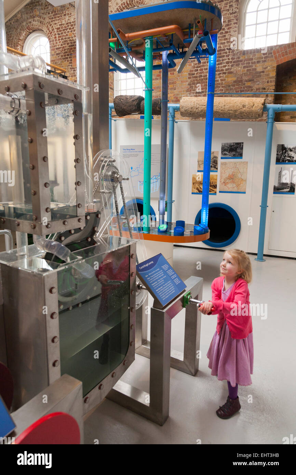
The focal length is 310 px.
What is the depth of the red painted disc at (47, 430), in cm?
80.0
